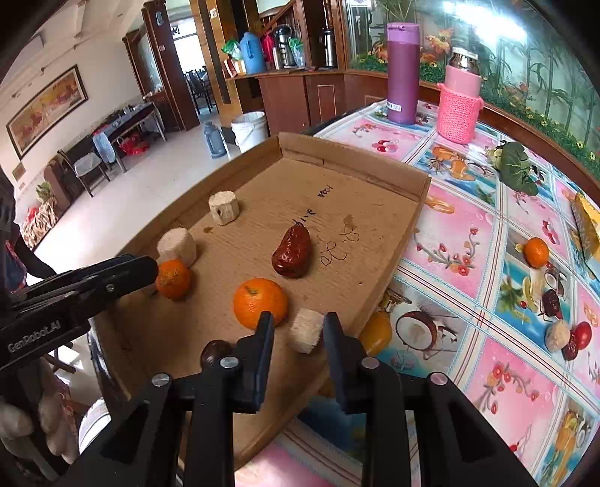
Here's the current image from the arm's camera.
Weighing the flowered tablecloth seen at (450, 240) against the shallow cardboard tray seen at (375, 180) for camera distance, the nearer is the flowered tablecloth.
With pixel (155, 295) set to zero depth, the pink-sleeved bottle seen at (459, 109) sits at 69 mm.
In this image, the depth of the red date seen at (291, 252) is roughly 164 mm.
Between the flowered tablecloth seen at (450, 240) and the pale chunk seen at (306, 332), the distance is 165 mm.
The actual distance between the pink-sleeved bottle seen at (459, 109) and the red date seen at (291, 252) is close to 385 mm.
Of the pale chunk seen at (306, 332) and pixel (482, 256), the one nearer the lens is the pale chunk seen at (306, 332).
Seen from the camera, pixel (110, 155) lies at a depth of 2207 mm.
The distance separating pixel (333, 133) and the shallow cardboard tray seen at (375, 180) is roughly 157 mm.
